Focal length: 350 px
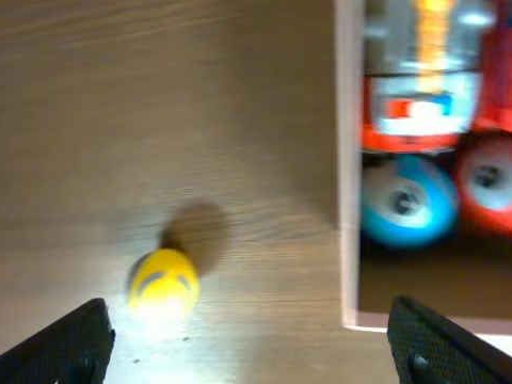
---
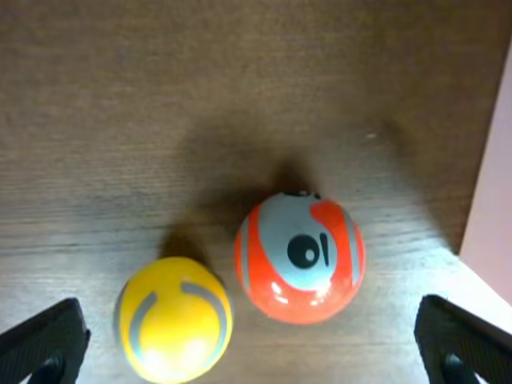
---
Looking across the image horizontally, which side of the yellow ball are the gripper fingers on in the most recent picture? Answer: right
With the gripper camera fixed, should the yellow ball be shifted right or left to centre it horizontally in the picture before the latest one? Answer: right
